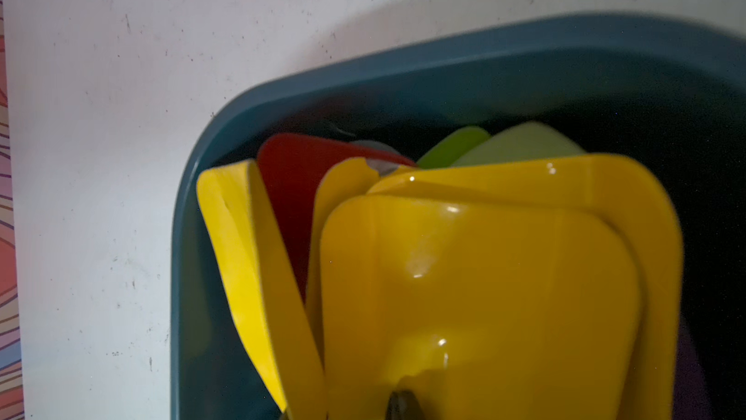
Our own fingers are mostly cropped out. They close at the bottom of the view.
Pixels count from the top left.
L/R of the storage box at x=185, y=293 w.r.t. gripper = left
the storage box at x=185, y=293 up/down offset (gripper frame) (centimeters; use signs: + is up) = 1.4
